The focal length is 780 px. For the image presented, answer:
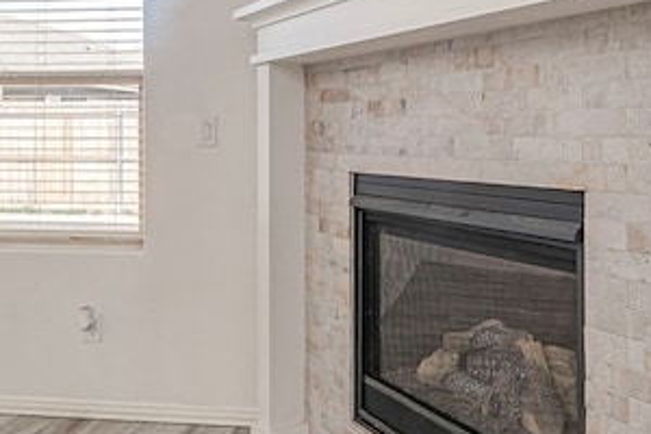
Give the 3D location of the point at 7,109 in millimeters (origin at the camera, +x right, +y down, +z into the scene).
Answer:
(-1269, -442, 3260)

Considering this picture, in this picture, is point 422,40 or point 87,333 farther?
point 87,333

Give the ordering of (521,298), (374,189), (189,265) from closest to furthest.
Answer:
1. (521,298)
2. (374,189)
3. (189,265)

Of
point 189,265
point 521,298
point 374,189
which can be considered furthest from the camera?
point 189,265

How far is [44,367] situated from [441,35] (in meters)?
2.27

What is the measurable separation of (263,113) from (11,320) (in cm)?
142

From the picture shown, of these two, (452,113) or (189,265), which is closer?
(452,113)

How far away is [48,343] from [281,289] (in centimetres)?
112

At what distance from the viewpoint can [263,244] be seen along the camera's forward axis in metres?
2.73

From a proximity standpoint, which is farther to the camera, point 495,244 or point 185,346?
point 185,346

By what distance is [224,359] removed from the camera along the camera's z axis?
3103 millimetres

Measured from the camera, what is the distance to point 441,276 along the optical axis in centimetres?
212

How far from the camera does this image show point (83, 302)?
10.6ft

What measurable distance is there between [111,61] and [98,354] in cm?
115

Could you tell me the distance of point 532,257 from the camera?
5.72 feet

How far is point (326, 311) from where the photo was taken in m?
2.66

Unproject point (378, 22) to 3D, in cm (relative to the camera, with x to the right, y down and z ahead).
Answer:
(13, -49, 193)

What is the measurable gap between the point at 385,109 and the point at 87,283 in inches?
61.9

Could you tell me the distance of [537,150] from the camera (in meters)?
1.65

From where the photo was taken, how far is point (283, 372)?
277 cm

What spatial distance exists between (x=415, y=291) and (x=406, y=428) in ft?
1.25

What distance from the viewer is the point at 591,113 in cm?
149

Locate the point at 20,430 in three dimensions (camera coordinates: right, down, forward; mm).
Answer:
(-1127, 785, 3153)
